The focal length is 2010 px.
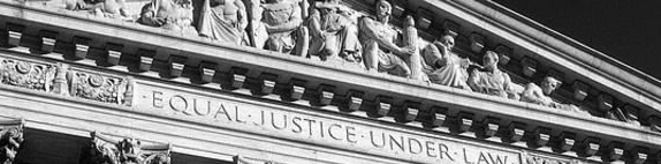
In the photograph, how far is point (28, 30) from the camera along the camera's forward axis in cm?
3331

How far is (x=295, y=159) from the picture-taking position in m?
34.8

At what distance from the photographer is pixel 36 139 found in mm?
32896

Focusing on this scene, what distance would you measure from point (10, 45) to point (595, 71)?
12.2 meters

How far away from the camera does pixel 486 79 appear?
38.4 meters

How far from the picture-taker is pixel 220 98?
3482 cm

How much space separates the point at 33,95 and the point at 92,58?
1.43 meters

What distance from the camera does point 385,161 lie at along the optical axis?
35.7m

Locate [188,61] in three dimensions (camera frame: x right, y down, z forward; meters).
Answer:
(-2.44, -0.35, 34.52)

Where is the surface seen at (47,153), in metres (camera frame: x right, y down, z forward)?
(-4.69, 1.17, 33.34)

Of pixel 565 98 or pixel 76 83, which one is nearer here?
pixel 76 83

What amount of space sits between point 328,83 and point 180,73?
2847mm

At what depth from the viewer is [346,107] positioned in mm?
36081

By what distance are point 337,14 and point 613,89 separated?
603 cm

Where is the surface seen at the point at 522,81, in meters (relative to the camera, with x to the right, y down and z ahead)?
(3.73, -0.01, 39.30)

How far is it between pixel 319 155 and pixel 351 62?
2.34m

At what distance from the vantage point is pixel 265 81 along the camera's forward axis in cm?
3514

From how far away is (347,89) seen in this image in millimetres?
35953

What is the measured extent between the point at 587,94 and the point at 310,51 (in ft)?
20.9
